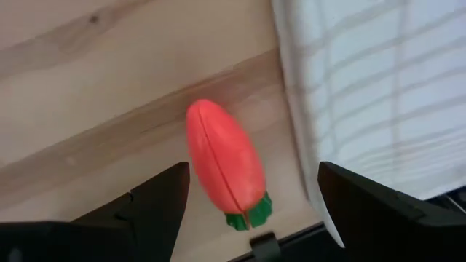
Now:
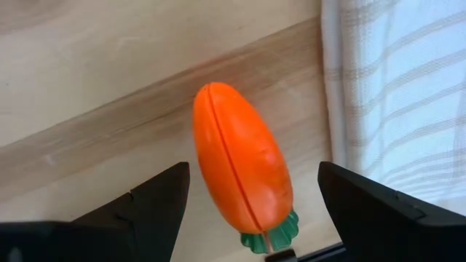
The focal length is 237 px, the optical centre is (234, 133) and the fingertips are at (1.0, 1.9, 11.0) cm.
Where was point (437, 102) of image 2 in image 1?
[374, 108]
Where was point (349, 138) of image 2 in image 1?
[308, 137]
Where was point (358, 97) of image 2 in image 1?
[310, 107]
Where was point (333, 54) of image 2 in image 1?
[290, 76]
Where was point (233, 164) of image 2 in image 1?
[217, 161]
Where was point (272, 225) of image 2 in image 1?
[250, 206]
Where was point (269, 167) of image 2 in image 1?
[246, 161]
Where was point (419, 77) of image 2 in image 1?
[357, 90]
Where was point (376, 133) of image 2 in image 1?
[328, 133]
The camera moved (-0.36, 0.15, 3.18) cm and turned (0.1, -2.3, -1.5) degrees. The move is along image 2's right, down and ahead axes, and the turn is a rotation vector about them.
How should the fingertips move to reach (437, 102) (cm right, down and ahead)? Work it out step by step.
Match in image 1: (374, 108)
Lens distortion: small
Corrected for the turn = (374, 108) rotated by (-0.1, 2.3, 1.5) degrees = (388, 112)
Parallax in x = 388 - 437 = -49 px
Pixels from centre = 388 - 234 = 154 px
Depth = (focal length × move right - pixels from centre × move ahead) / parallax = (237 × (-0.36) - 154 × 3.18) / (-49) = (-85.32 - 489.72) / (-49) = -575.04 / (-49) = 11.7 cm
Right of the camera ≈ 10.2 cm
Down from the camera ≈ -1.5 cm
From the fingertips = (right, down, depth) - fingertips = (10.2, -1.5, 11.7) - (1.0, 1.9, 11.0) = (9.2, -3.4, 0.7) cm
Would closing now pinch that exact spot? no
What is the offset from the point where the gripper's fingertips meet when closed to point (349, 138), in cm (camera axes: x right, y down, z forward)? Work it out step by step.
Match in image 1: (308, 137)
Lens distortion: small
Corrected for the turn = (308, 137) rotated by (-0.1, 2.3, 1.5) degrees = (318, 140)
Parallax in x = 318 - 349 = -31 px
Pixels from centre = 318 - 234 = 84 px
Depth = (focal length × move right - pixels from centre × move ahead) / parallax = (237 × (-0.36) - 84 × 3.18) / (-31) = (-85.32 - 267.12) / (-31) = -352.44 / (-31) = 11.4 cm
Right of the camera = (x - centre x) × depth / focal length = (349 - 234) × 11.4 / 237 = 5.5 cm
Down from the camera = (y - centre y) × depth / focal length = (138 - 133) × 11.4 / 237 = 0.2 cm
From the fingertips = (right, down, depth) - fingertips = (5.5, 0.2, 11.4) - (1.0, 1.9, 11.0) = (4.5, -1.7, 0.4) cm
Would closing now pinch that exact spot? maybe
